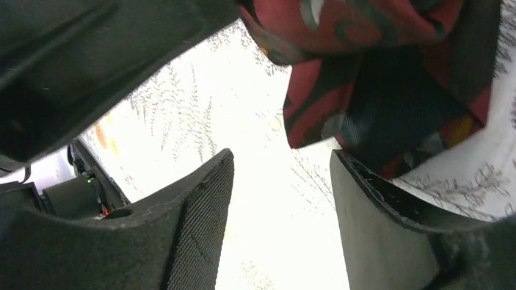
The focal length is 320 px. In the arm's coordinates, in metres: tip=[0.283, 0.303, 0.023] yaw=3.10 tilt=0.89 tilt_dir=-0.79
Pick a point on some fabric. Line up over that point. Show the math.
Fabric: pixel (371, 10)
Spot straight below the gripper: (309, 144)
Error right in the picture ≈ 0.053 m
Error up in the picture ≈ 0.064 m
Picture right, in the arm's axes = (cos(yaw), sin(yaw)) = (cos(3.10), sin(3.10)) = (-0.999, 0.042)
Picture up, in the arm's axes = (-sin(yaw), cos(yaw)) = (-0.042, -0.999)
Move = error right * picture right + error up * picture up = 0.053 * (-0.999, 0.042) + 0.064 * (-0.042, -0.999) = (-0.056, -0.062) m
Target = tip + move = (0.283, 0.303) + (-0.056, -0.062) = (0.227, 0.241) m
Length of the move = sqrt((-0.056)^2 + (-0.062)^2) = 0.084 m
Lined up before moving (within 0.02 m)? 0.084 >= 0.02, so no
